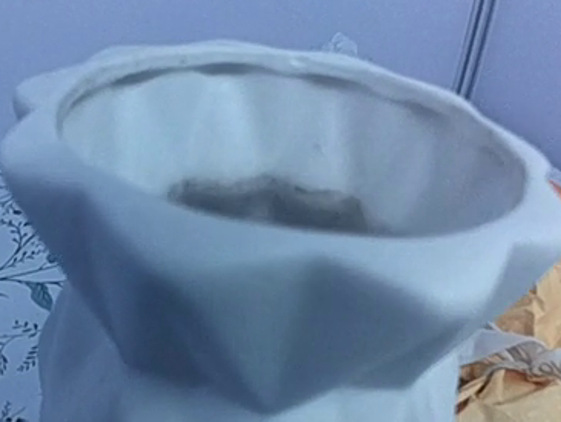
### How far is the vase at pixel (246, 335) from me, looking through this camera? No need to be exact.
4 centimetres

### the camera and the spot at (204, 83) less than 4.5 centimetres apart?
No

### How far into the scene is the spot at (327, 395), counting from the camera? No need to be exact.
5 centimetres

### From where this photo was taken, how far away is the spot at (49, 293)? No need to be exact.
36 centimetres

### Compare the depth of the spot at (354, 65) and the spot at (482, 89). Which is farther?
The spot at (482, 89)

